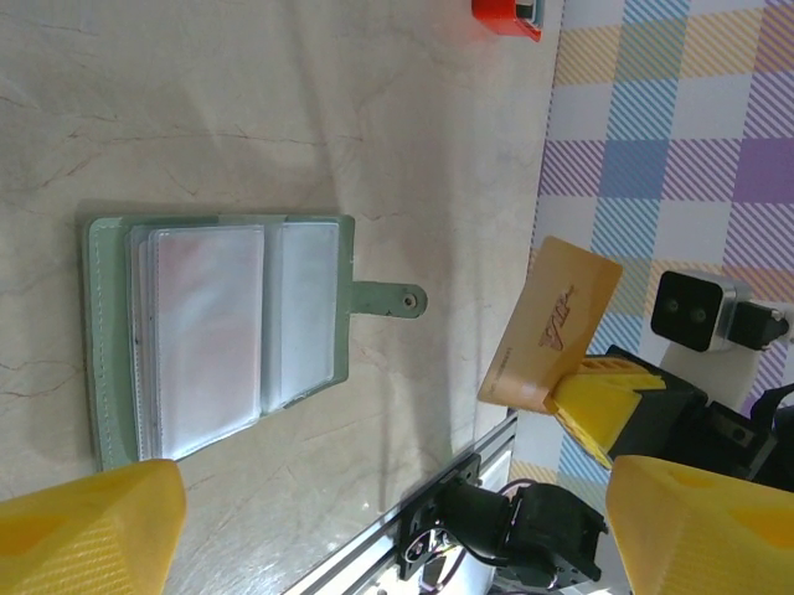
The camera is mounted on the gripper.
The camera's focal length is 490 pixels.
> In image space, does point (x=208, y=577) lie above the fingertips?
No.
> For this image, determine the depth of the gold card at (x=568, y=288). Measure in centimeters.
It's about 23.2 centimetres away.
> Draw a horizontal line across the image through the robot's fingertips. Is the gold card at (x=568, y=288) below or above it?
In the image, the gold card at (x=568, y=288) is above the robot's fingertips.
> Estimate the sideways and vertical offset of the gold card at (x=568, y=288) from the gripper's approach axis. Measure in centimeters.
The gripper should go 8.5 centimetres to the right and 2.5 centimetres down.
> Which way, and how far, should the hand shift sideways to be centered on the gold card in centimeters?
It comes to 8.5 centimetres to the right.
